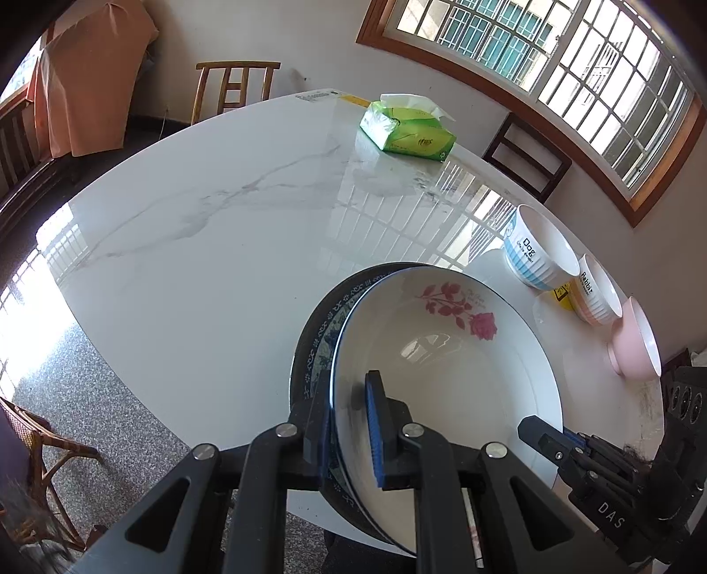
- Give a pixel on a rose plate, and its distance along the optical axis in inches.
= (446, 388), 5.8 inches
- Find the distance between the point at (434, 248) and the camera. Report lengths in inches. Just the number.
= 10.2
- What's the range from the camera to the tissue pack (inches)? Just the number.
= 12.9
